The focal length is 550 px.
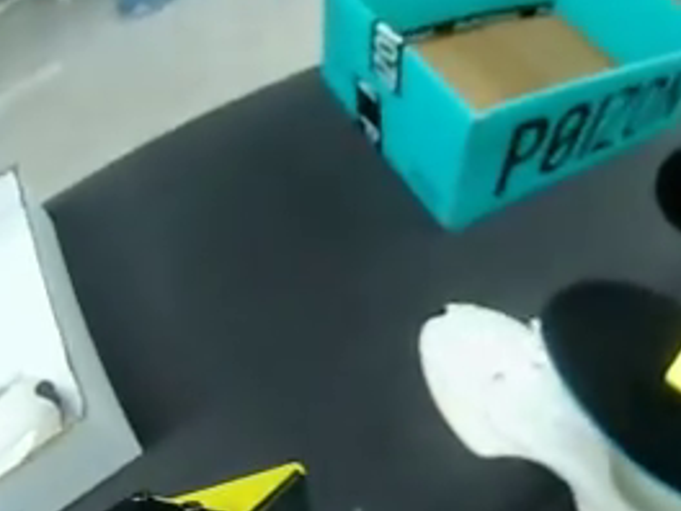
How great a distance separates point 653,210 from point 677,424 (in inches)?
17.62

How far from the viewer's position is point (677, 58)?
0.48m

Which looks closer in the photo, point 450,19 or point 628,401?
point 628,401

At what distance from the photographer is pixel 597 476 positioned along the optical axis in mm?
318

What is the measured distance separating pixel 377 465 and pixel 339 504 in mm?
46

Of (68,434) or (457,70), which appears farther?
(457,70)

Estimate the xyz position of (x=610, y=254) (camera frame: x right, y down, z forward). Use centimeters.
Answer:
(28.2, -0.2, 52.3)

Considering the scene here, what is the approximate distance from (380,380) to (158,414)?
20.2cm

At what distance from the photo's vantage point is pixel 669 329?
0.742 feet

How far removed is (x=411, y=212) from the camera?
0.56m

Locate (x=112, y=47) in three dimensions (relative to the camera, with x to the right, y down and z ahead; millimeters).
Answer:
(-1017, -840, 2051)

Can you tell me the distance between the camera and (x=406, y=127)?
20.49 inches

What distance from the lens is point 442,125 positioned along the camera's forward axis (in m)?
0.46

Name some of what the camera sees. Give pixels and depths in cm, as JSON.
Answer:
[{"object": "shoe", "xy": [499, 388], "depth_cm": 38.4}]

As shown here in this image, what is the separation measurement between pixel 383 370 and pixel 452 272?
0.12 metres

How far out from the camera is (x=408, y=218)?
1.816ft

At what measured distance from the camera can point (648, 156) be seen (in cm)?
60.3

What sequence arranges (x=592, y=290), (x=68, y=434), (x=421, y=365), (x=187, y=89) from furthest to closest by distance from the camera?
(x=187, y=89)
(x=421, y=365)
(x=68, y=434)
(x=592, y=290)
